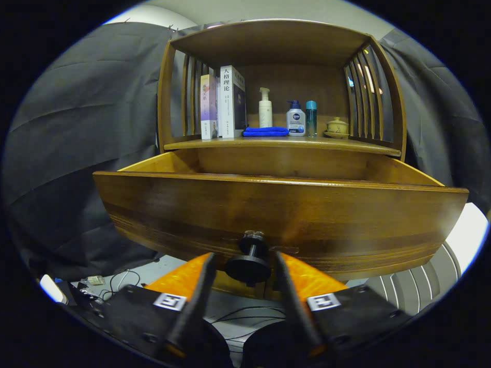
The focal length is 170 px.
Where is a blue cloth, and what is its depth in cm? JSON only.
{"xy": [265, 132], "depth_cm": 47.0}
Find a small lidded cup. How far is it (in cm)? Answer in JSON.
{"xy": [337, 126], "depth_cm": 46.3}
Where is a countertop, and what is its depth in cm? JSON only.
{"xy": [225, 144], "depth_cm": 32.1}
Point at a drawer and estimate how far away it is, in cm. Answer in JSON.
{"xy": [275, 218], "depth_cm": 14.1}
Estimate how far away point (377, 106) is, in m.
0.291
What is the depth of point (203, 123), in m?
0.444
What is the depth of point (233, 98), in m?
0.411
